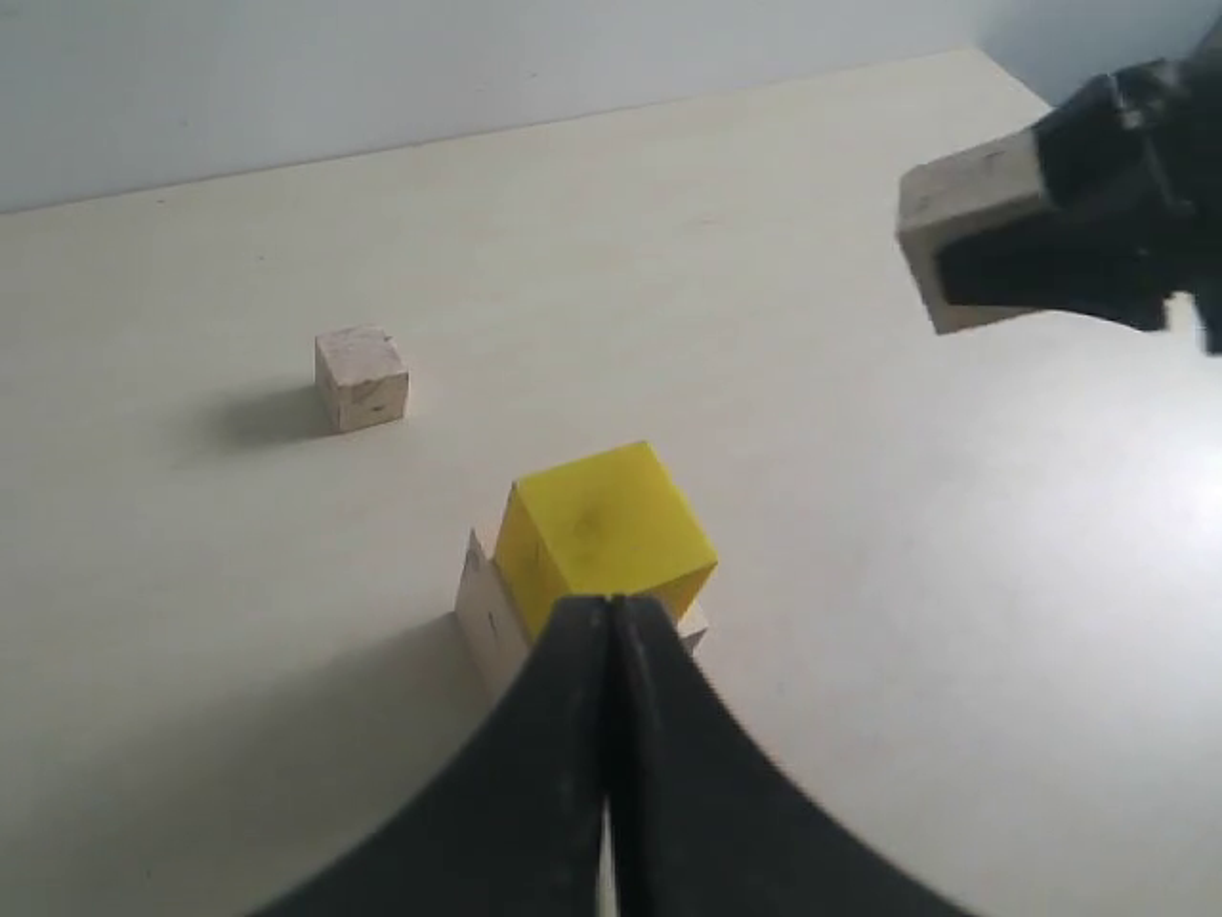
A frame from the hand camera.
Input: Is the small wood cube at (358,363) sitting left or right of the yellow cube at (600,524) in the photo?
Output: left
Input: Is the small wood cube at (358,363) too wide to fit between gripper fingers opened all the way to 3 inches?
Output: No.
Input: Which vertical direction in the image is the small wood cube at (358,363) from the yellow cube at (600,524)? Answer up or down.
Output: up
